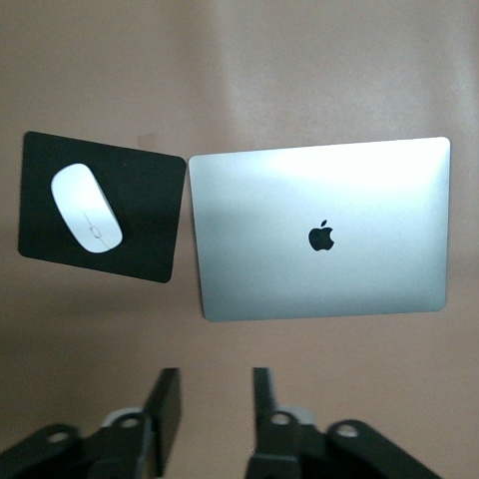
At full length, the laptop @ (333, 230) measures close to 30.4 centimetres.
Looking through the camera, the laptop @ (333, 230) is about 46.8 centimetres away.
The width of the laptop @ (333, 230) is 21.1 centimetres.
